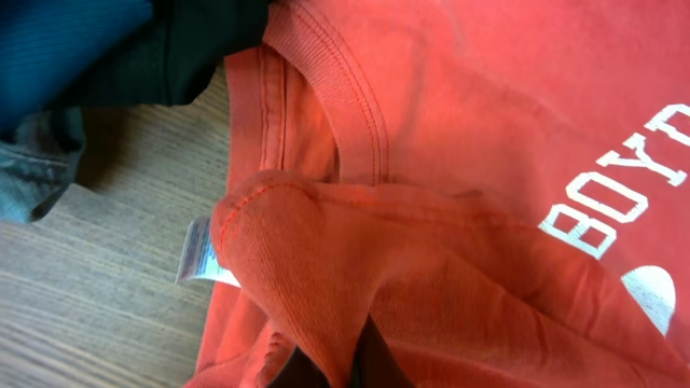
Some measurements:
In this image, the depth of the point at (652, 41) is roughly 155 mm.
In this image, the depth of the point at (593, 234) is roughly 170 mm.
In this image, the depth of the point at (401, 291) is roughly 143 mm.
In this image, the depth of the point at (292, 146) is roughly 157 mm.
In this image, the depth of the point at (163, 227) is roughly 163 mm.
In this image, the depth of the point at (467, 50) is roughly 151 mm.
